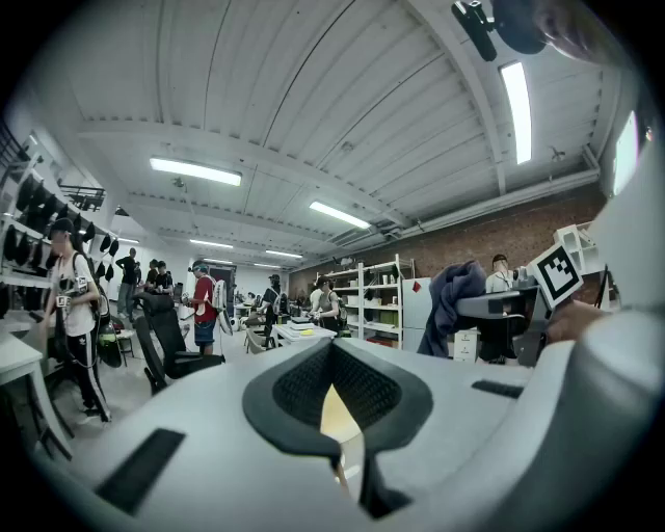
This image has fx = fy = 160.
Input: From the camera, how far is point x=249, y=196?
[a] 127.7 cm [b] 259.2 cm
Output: [b]
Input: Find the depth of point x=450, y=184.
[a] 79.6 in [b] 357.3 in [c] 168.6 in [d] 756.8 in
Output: [a]
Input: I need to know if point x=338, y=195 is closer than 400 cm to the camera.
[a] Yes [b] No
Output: [a]
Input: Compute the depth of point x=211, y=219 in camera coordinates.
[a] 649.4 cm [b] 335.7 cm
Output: [b]
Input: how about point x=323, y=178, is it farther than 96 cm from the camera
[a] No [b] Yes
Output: [b]
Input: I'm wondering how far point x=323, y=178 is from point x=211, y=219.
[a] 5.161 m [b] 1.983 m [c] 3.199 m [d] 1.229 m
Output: [c]
